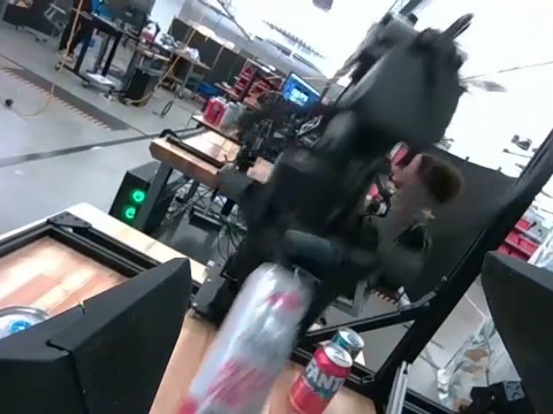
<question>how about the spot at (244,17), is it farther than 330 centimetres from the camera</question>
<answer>yes</answer>
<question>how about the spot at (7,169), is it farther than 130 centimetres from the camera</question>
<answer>yes</answer>
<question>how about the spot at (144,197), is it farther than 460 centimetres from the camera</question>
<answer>no</answer>
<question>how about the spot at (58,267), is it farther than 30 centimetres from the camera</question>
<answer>yes</answer>
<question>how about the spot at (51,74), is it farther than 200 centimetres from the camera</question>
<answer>yes</answer>
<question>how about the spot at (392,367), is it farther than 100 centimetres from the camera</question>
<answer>no</answer>
